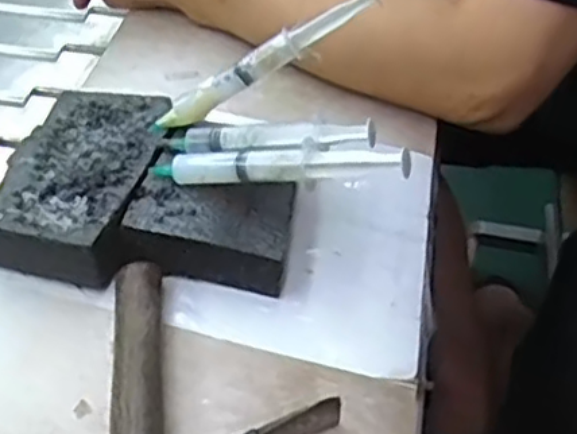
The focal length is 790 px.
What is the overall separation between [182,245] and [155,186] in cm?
4.4

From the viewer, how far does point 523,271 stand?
1.341 m

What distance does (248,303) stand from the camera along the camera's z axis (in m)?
0.425

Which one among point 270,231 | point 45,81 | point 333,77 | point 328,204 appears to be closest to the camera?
point 270,231

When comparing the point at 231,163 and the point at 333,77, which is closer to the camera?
the point at 231,163

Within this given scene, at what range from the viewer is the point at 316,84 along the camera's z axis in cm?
54.7

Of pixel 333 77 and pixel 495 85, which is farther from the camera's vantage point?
pixel 333 77

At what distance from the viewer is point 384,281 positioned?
44.1 cm

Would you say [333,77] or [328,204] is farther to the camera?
[333,77]

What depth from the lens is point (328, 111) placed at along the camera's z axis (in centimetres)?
55.3

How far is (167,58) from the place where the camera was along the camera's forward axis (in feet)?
1.907

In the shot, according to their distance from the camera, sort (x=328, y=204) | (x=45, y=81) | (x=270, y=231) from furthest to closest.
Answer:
(x=45, y=81) > (x=328, y=204) > (x=270, y=231)

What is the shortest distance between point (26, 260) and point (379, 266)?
0.193 metres

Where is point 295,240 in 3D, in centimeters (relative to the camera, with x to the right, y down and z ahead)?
(0.4, 1.3, 45.7)

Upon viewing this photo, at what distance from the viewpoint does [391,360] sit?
15.90 inches

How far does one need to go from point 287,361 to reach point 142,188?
126mm

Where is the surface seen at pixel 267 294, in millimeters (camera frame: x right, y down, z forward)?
(-11, 41, 427)

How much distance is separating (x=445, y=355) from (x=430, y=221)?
0.544 m

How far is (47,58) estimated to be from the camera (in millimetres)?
676

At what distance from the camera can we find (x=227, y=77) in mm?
454

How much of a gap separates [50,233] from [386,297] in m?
0.180

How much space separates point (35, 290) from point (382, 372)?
7.40 inches

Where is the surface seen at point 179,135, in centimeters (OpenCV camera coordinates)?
(-6.3, -4.7, 45.8)
